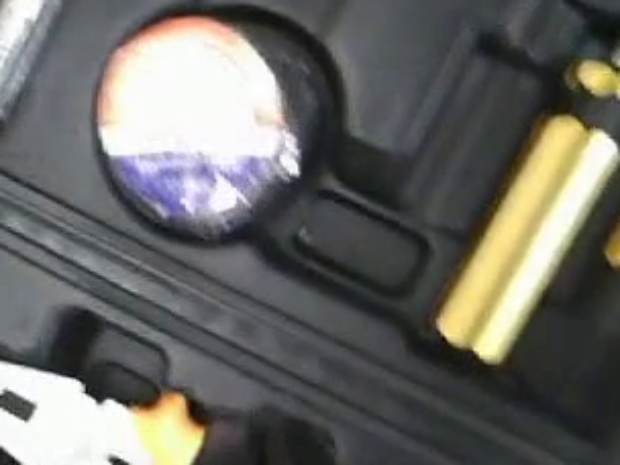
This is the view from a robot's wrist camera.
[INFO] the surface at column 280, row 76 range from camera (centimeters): 25
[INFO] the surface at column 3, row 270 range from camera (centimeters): 25
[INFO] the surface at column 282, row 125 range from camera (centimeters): 24
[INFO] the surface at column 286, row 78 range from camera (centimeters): 25
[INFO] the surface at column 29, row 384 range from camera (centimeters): 26
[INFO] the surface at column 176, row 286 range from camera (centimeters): 25
